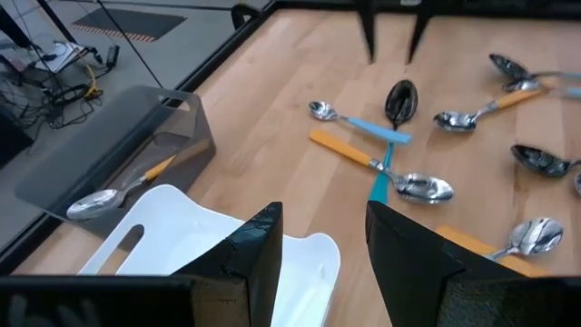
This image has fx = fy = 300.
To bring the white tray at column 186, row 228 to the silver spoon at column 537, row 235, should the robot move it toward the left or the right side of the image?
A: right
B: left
A: right
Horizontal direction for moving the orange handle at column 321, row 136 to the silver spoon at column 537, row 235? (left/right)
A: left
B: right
B: right
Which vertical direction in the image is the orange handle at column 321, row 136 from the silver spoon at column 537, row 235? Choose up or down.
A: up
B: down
A: up
